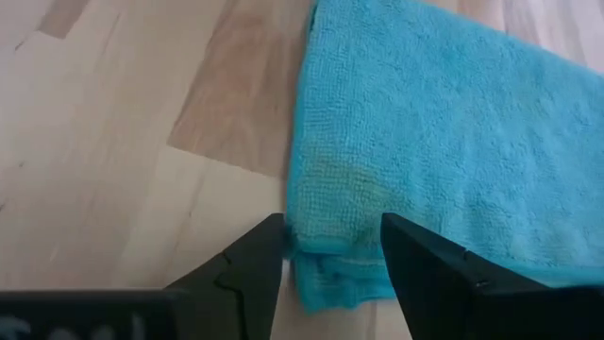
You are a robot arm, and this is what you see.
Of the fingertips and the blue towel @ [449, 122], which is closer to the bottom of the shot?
The fingertips
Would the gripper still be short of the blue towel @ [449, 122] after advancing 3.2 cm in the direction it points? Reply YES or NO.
YES
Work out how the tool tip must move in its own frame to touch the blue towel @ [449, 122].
Right 0.061 m, up 0.026 m, forward 0.053 m
